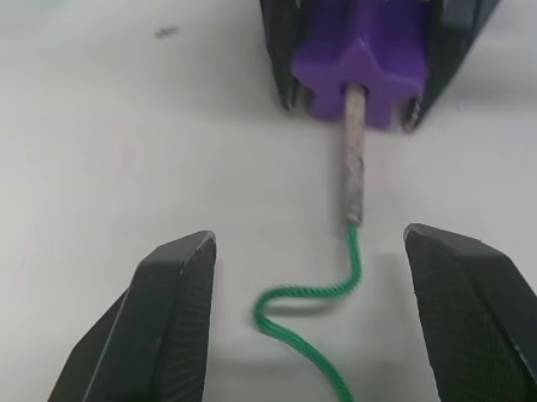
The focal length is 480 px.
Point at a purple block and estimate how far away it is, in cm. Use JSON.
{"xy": [367, 38], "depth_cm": 11.0}
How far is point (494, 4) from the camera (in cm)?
11.0
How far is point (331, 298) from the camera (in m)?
0.109
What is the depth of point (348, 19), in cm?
11.9
